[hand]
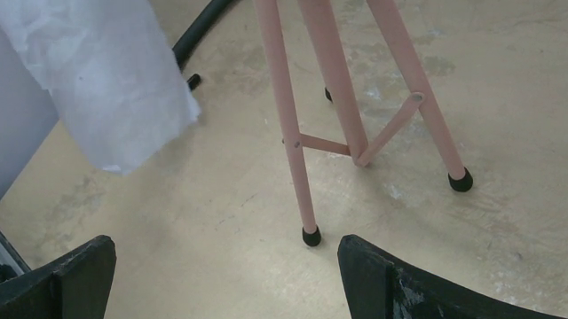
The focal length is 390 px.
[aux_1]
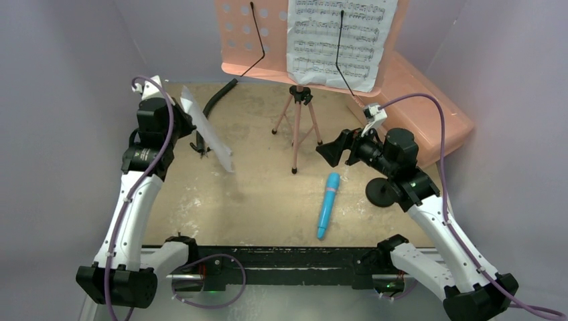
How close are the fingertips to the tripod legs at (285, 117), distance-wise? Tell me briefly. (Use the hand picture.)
About 15.6 cm straight-line.
